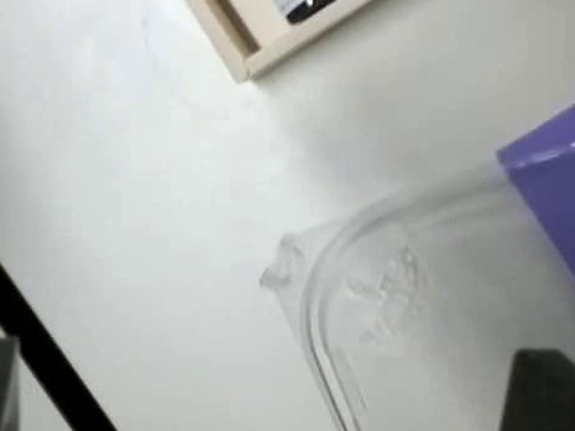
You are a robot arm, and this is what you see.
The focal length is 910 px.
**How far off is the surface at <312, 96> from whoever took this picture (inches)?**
about 14.1 in

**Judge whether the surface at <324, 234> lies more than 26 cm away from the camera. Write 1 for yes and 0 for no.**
1

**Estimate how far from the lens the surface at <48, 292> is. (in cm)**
about 38.4 cm

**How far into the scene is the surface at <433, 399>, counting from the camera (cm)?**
about 37.0 cm

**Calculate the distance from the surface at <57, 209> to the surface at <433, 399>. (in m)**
about 0.171 m

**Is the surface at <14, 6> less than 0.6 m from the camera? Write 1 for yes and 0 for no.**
1

